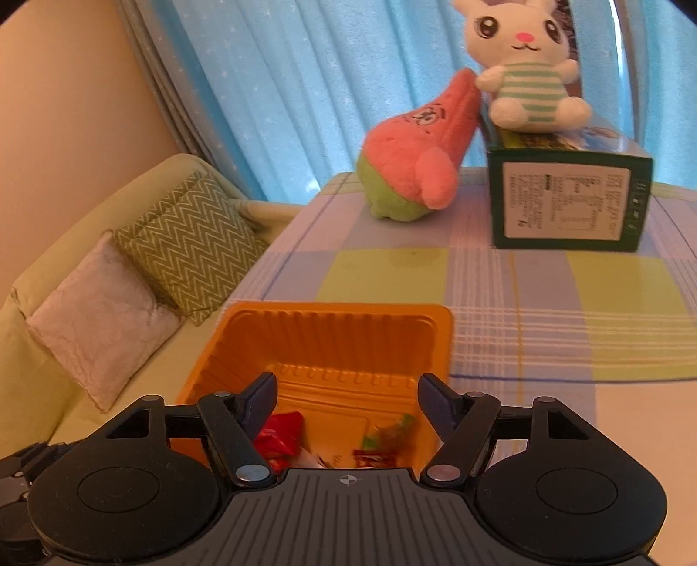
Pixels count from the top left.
distance from camera to pixel (351,455)?
24.4 cm
Work out which of pixel (596,214) and pixel (481,38) is closer to the camera.
Pixel (481,38)
Is pixel (319,197) farther from the camera than pixel (566,82)?
Yes
